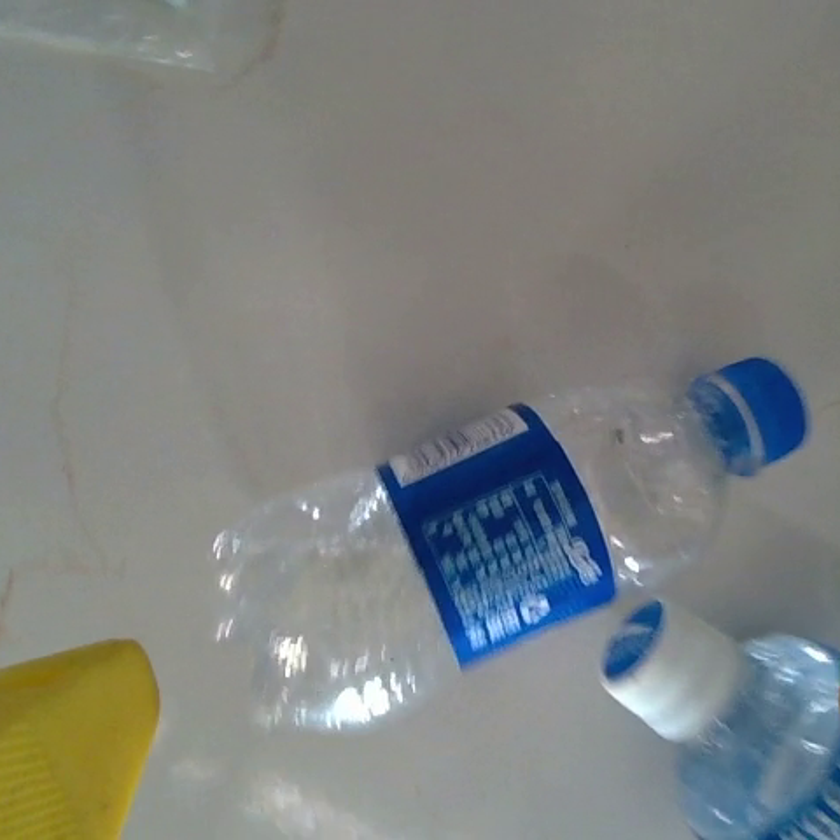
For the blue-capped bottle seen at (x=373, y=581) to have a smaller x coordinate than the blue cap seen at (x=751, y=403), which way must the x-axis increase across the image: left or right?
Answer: Right.
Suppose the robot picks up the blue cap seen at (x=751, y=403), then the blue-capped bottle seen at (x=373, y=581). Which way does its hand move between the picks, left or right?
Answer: Left.
